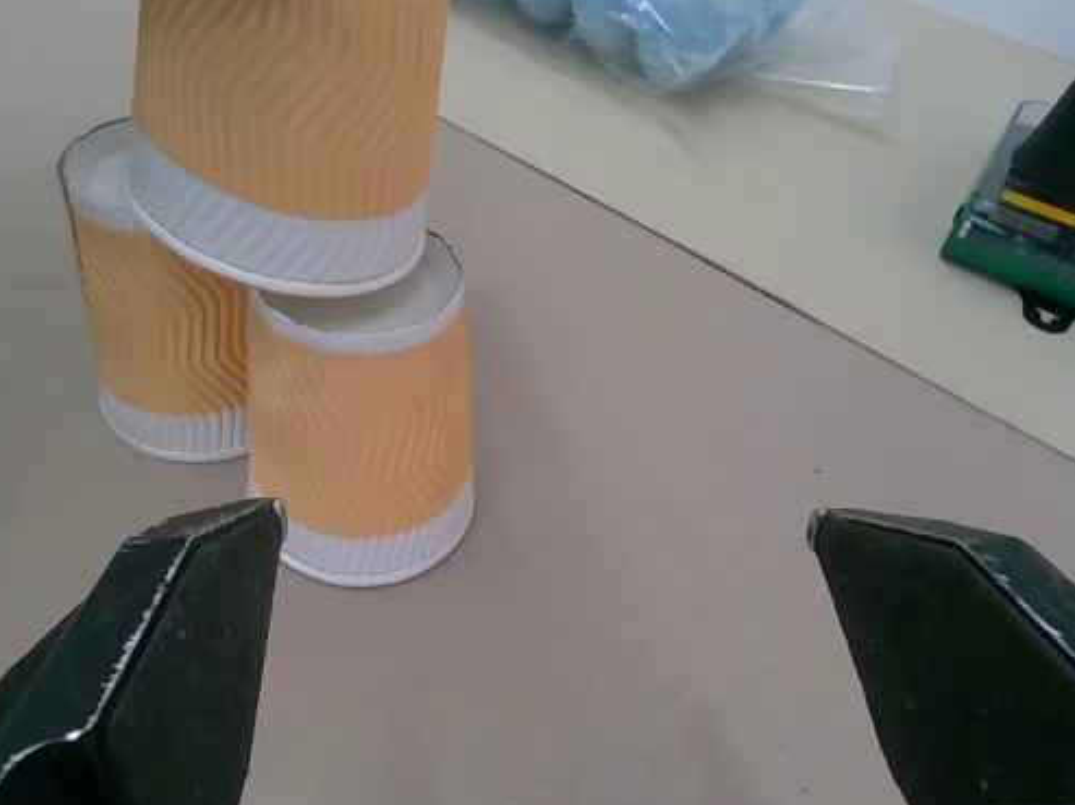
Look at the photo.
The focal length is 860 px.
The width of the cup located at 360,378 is 6 cm.
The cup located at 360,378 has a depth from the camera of 21 cm.
